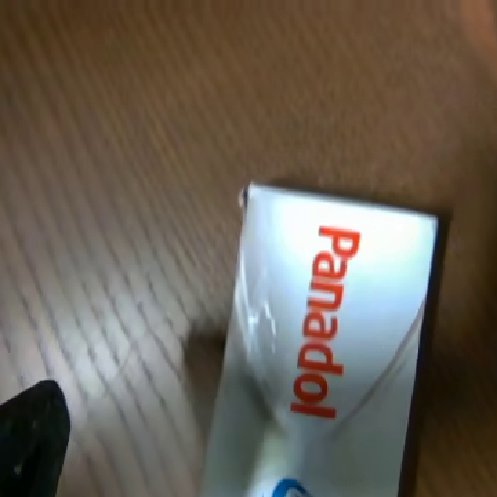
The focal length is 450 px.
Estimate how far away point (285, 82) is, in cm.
14.1
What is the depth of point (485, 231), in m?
0.135
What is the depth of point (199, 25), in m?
0.143
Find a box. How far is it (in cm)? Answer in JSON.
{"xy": [336, 253], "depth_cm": 11.3}
